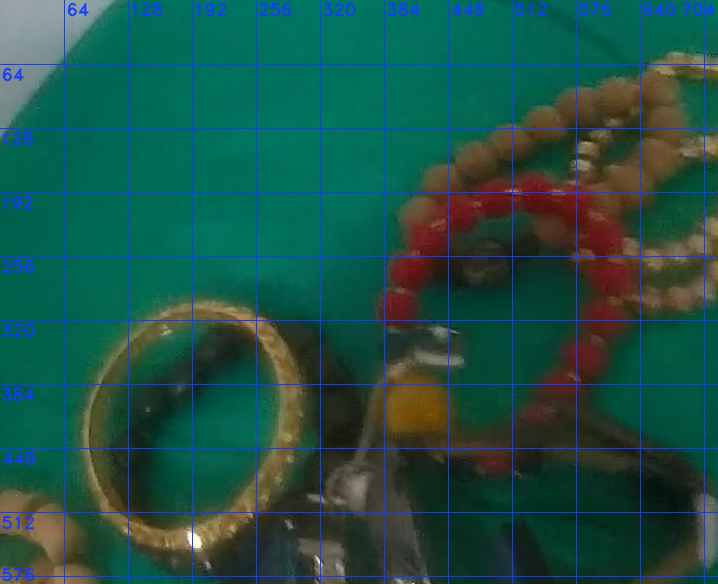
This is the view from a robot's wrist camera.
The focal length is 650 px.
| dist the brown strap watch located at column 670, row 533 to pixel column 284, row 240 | 135 mm |
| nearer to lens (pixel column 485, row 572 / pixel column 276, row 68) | pixel column 485, row 572 |
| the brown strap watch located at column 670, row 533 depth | 126 mm |
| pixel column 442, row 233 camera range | 163 mm |
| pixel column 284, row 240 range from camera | 197 mm |
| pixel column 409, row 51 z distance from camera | 217 mm |
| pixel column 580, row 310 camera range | 158 mm |
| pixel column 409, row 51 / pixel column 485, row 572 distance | 170 mm |
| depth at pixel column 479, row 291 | 169 mm |
